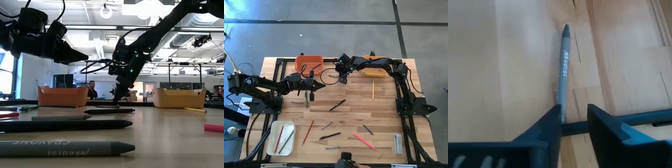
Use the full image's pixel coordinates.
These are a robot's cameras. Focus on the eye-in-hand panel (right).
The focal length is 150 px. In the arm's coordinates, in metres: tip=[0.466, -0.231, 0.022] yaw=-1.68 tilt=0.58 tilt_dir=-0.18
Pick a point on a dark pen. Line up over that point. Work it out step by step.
Dark pen: pixel (662, 114)
Going straight down, the gripper lands at: (573, 111)
Offset right in the image ≈ 0.077 m
Offset up in the image ≈ -0.004 m
Image right, in the arm's axes = (cos(yaw), sin(yaw)) = (cos(-1.68), sin(-1.68)) = (-0.109, -0.994)
Image up, in the arm's axes = (-sin(yaw), cos(yaw)) = (0.994, -0.109)
Move = offset right * image right + offset up * image up = 0.077 * (-0.109, -0.994) + (-0.004) * (0.994, -0.109) = (-0.012, -0.076) m
Target = tip + move = (0.466, -0.231) + (-0.012, -0.076) = (0.454, -0.307) m
Distance to move = sqrt((-0.012)^2 + (-0.076)^2) = 0.077 m
Already lined up (within 0.02 m)? 0.077 >= 0.02, so no
